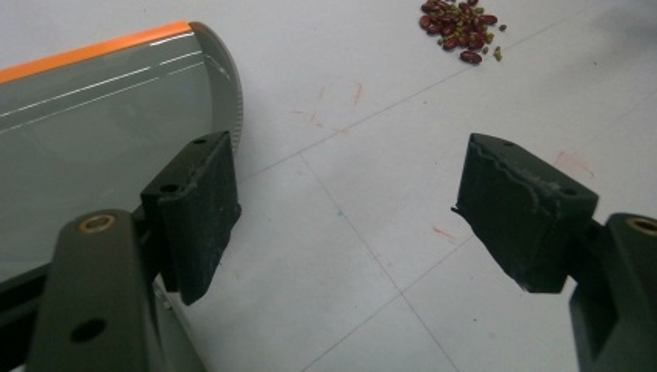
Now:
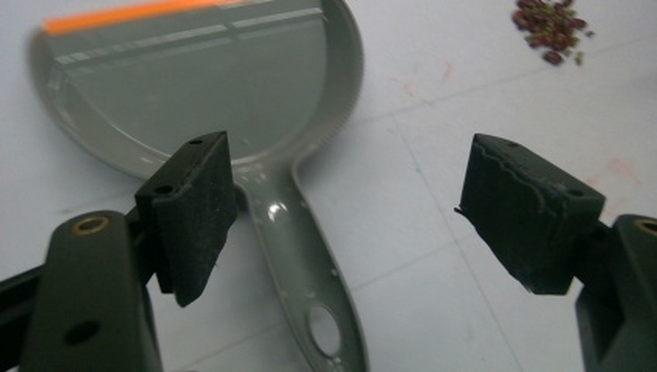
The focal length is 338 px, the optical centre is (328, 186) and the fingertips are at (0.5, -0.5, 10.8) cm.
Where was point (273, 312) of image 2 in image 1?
out of view
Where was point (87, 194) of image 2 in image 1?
out of view
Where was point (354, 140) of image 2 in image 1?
[256, 193]
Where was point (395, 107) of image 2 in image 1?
[303, 144]
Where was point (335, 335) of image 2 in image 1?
out of view
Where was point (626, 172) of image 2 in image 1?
[576, 165]
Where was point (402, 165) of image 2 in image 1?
[319, 211]
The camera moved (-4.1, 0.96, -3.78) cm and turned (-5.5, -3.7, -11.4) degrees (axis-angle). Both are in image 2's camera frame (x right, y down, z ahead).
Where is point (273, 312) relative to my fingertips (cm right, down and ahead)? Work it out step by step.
Same point in image 1: out of view, so can't triangulate
Depth: about 17.2 cm
Right of the camera = (x - centre x) * depth / focal length = (273 - 328) * 17.2 / 338 = -2.8 cm
Down from the camera = (y - centre y) * depth / focal length = (312 - 186) * 17.2 / 338 = 6.4 cm
From the fingertips = (right, down, depth) - fingertips = (-2.8, 6.4, 17.2) - (0.5, -0.5, 10.8) = (-3.3, 6.9, 6.4) cm
Between the fingers? no
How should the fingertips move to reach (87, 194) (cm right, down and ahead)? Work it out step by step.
Same point in image 1: out of view, so can't triangulate
Depth: about 17.5 cm
Right of the camera = (x - centre x) * depth / focal length = (87 - 328) * 17.5 / 338 = -12.5 cm
Down from the camera = (y - centre y) * depth / focal length = (194 - 186) * 17.5 / 338 = 0.4 cm
From the fingertips = (right, down, depth) - fingertips = (-12.5, 0.4, 17.5) - (0.5, -0.5, 10.8) = (-13.0, 0.9, 6.7) cm
Between the fingers? no
